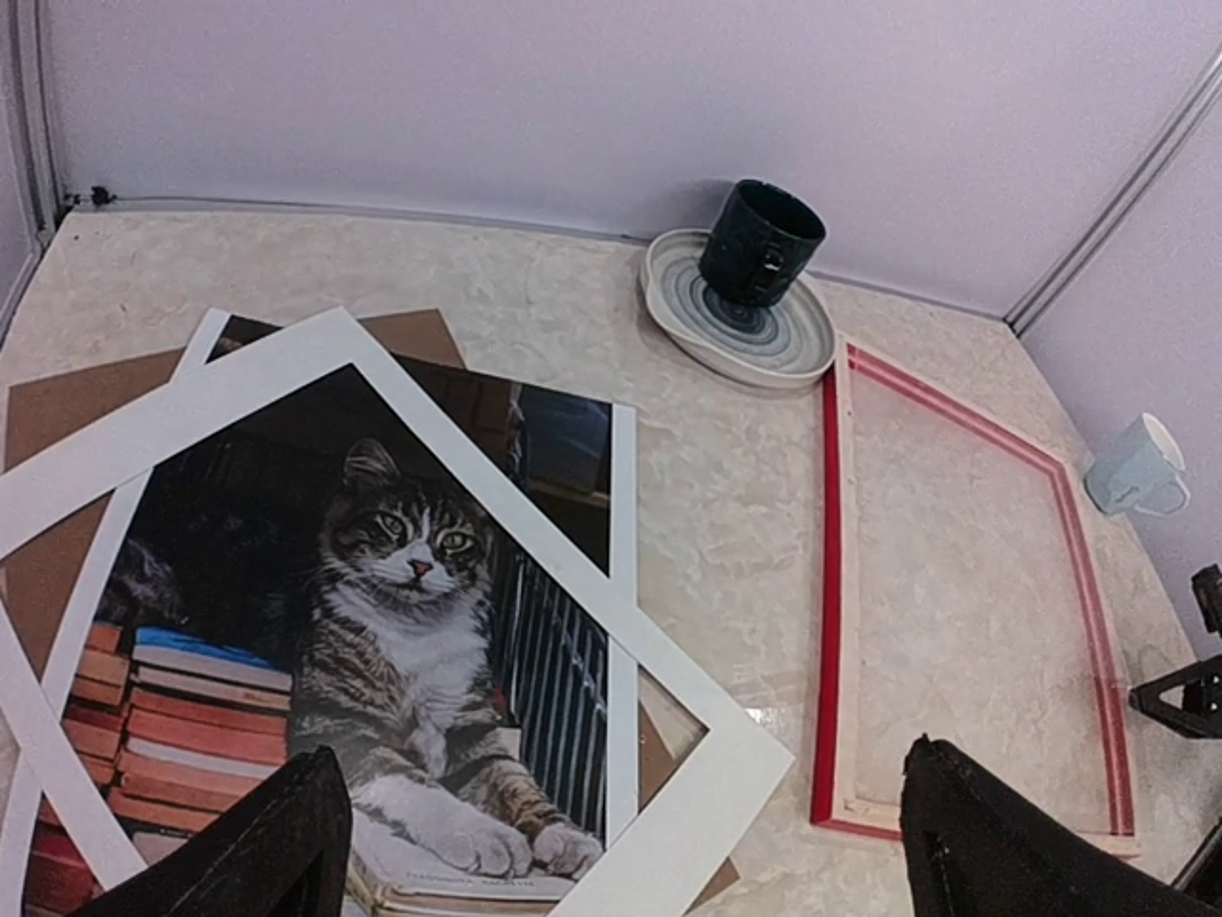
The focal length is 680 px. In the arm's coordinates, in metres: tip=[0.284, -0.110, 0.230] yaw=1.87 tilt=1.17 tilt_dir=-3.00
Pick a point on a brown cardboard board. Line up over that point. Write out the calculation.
Brown cardboard board: pixel (48, 409)
Going straight down, the gripper lands at: (448, 874)
Offset right in the image ≈ -0.277 m
Offset up in the image ≈ 0.200 m
Image right, in the arm's axes = (cos(yaw), sin(yaw)) = (cos(1.87), sin(1.87)) = (-0.295, 0.956)
Image up, in the arm's axes = (-sin(yaw), cos(yaw)) = (-0.956, -0.295)
Move = offset right × image right + offset up × image up = -0.277 × (-0.295, 0.956) + 0.200 × (-0.956, -0.295) = (-0.109, -0.324) m
New position = tip + move = (0.284, -0.110) + (-0.109, -0.324) = (0.175, -0.434) m
Distance to move = √((-0.109)² + (-0.324)²) = 0.342 m
Lined up before moving (within 0.02 m)? 0.342 ≥ 0.02, so no
